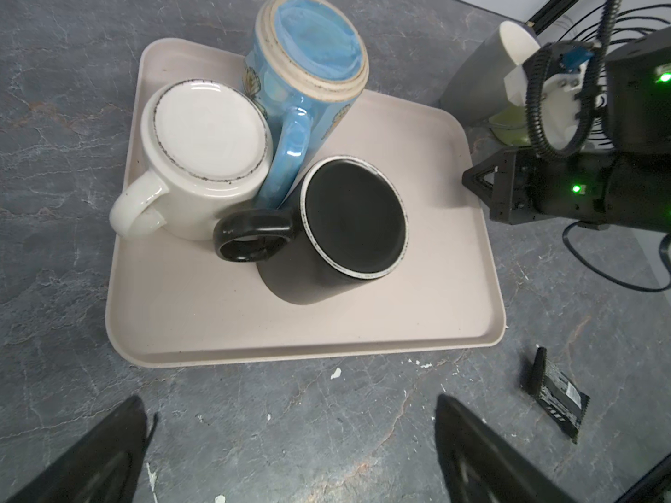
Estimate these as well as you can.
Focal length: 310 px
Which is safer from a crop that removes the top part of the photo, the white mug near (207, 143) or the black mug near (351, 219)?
the black mug
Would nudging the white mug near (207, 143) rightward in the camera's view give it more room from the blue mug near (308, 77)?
no
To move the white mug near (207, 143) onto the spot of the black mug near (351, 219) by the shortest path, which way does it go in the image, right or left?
right
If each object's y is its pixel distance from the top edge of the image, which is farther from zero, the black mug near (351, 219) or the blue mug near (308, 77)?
the black mug
